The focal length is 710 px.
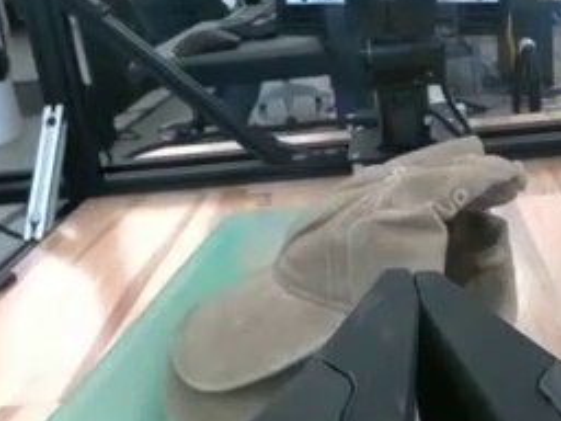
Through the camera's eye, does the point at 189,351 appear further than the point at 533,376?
Yes

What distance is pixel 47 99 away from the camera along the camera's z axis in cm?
77.4

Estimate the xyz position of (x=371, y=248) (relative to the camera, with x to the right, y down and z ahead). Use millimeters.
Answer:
(40, 16, 306)

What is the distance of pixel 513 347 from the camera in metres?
0.077

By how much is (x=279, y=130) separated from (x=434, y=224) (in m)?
0.607

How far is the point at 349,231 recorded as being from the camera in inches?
12.46

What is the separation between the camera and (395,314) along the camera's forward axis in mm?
87

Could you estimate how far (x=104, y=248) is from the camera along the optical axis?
674mm

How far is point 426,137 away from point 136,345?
0.404 meters

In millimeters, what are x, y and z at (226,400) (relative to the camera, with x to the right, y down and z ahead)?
(-25, 93, 360)

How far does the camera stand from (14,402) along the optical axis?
18.05 inches

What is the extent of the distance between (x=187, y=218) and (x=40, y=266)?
142mm

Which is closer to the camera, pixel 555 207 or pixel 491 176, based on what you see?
pixel 491 176

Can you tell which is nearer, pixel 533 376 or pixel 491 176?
pixel 533 376

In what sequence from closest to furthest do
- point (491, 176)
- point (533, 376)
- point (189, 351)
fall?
point (533, 376) < point (491, 176) < point (189, 351)

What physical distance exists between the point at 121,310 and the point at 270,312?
22.5 centimetres

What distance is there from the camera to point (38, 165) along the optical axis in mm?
750

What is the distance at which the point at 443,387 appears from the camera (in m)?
0.082

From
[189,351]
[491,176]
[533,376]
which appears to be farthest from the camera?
[189,351]

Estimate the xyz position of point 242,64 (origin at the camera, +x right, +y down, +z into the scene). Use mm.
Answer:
(-65, -257, 1253)

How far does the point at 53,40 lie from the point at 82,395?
436mm

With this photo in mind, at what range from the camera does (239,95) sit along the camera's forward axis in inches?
50.51

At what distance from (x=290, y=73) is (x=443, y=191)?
3.231 feet
